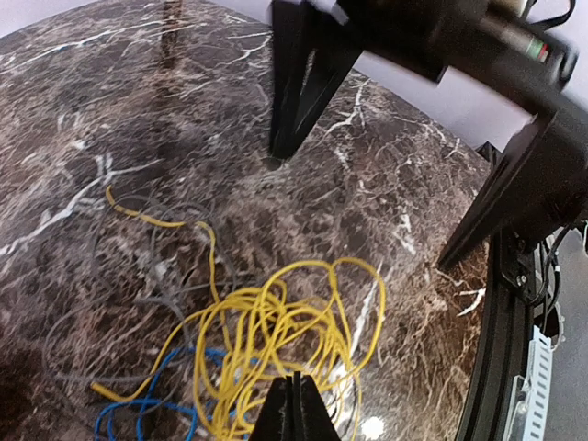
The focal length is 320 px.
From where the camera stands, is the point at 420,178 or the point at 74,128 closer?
the point at 74,128

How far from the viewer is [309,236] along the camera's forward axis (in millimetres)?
237

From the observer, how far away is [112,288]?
6.71 inches

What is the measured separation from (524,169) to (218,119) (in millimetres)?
257

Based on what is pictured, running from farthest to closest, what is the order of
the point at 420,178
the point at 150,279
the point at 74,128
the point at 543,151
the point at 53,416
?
the point at 420,178, the point at 74,128, the point at 150,279, the point at 53,416, the point at 543,151

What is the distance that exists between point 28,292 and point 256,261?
15.6 centimetres

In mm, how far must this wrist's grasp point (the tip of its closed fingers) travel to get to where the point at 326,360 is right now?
102

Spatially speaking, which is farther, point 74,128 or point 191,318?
point 74,128

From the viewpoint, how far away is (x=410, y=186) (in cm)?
31.5

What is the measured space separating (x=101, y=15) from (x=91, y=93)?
0.773ft

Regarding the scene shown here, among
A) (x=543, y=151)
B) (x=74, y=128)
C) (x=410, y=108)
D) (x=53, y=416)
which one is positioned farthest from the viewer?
(x=410, y=108)

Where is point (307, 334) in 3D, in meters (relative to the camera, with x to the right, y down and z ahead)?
(0.013, 0.072, 0.193)

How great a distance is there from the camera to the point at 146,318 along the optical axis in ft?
0.551

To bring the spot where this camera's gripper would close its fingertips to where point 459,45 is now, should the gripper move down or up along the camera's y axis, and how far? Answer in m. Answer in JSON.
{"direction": "up", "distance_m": 0.112}

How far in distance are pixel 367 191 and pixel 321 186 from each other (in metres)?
0.048

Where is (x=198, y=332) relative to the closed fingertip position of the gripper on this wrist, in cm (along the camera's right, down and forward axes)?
(-5.4, 1.1, 8.1)

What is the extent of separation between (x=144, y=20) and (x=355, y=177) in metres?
0.386

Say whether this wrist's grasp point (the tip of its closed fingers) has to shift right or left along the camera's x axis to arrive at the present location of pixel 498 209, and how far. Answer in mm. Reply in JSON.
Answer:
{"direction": "right", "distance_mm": 73}

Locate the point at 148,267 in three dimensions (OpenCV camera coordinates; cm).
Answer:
(-8.7, 2.9, 18.6)

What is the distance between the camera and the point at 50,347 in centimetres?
13.6

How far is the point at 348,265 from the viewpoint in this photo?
0.765ft

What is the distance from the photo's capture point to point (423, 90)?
0.482 meters

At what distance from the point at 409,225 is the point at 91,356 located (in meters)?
0.272

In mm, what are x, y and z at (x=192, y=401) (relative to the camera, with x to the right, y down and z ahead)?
(-52, 99, 150)

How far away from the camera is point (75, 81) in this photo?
0.260 metres

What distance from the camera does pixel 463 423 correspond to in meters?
0.181

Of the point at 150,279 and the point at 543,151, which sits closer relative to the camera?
the point at 543,151
